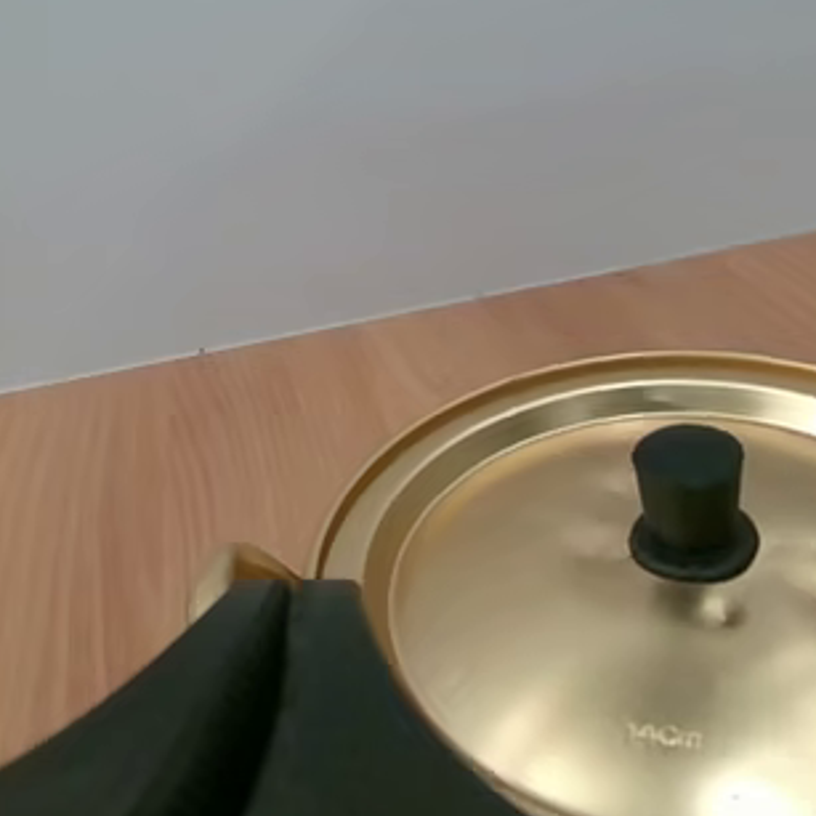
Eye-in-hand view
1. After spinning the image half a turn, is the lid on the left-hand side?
yes
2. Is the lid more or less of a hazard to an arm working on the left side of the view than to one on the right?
less
